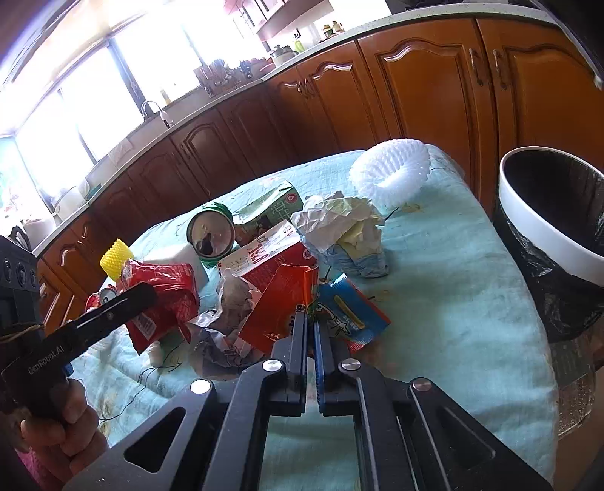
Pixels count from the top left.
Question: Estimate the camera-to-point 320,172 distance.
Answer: Point 320,172 lies at roughly 35.7 cm from the camera.

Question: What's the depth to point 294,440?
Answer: Point 294,440 is at a depth of 10.8 cm.

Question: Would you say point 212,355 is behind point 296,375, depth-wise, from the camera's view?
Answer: yep

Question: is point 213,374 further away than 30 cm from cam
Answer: nope

